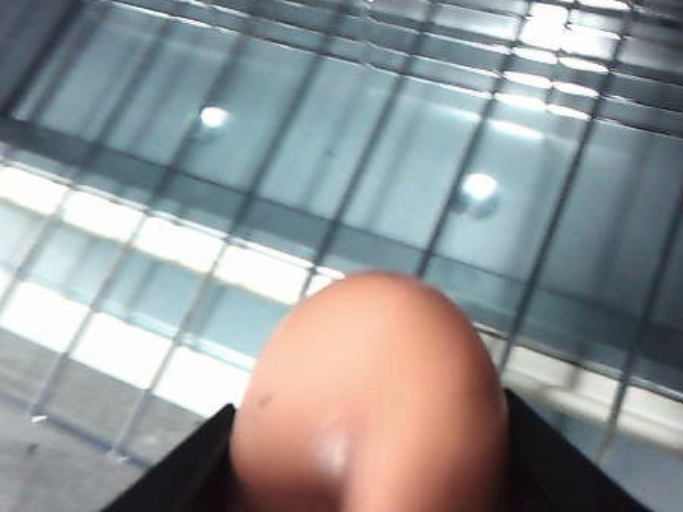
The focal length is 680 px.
Between the rack seen at <367, 167> and the egg seen at <367, 447>, the object deeper in the scene is the rack.
Pixel <481, 28> is at a depth of 23.6 cm.
The camera depth at pixel <630, 96> is 21.8 cm.
Taking depth into account, the rack seen at <367, 167> and pixel <239, 333> are 6.9 cm apart.
The straight-line distance between pixel <58, 202> and the egg seen at <367, 447> is 17.0 cm.
The estimated depth of pixel <58, 202> from the camera is 22.4 cm.
